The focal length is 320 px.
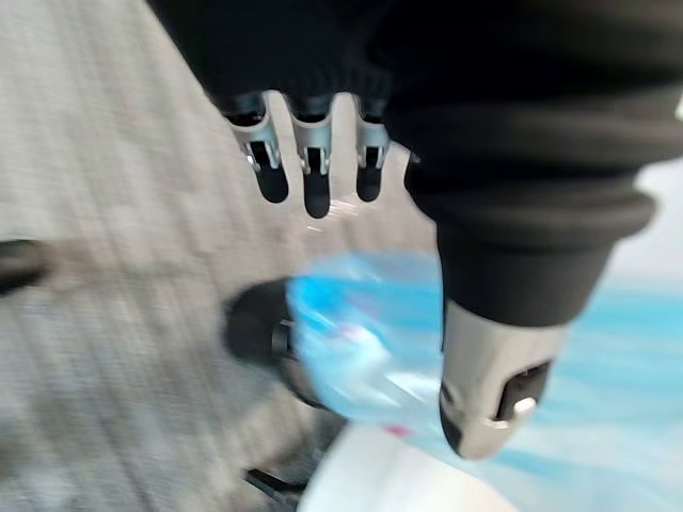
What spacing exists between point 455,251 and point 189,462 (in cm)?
70.7

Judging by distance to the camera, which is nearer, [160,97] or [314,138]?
[314,138]

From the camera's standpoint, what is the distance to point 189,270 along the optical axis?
0.599 m

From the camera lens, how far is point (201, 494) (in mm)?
596

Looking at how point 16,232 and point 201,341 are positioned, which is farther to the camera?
point 201,341

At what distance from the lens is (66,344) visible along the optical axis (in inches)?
18.78

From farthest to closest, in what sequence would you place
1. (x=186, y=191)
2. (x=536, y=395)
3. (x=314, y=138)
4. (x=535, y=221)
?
1. (x=186, y=191)
2. (x=314, y=138)
3. (x=536, y=395)
4. (x=535, y=221)

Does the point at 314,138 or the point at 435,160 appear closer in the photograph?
the point at 435,160

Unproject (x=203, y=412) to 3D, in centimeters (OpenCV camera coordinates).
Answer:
(-27.8, 27.6, 60.7)

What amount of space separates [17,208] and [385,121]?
60.6cm

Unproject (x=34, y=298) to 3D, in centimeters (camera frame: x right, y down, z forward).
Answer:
(-44.7, 4.7, 45.4)

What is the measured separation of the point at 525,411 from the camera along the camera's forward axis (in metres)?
0.079

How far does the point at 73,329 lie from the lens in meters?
0.484

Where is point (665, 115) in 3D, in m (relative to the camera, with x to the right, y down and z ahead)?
(0.043, -0.020, 0.044)

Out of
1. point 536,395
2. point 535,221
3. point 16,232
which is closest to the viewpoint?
point 535,221

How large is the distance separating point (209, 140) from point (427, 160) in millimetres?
682

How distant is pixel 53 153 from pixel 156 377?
1.242 feet

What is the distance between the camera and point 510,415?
79 mm

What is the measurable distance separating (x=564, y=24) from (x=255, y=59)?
0.050 metres

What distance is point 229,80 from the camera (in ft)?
0.227

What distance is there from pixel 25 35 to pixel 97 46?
9.1 centimetres

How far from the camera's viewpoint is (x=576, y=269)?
56mm

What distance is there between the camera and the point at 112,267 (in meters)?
0.519
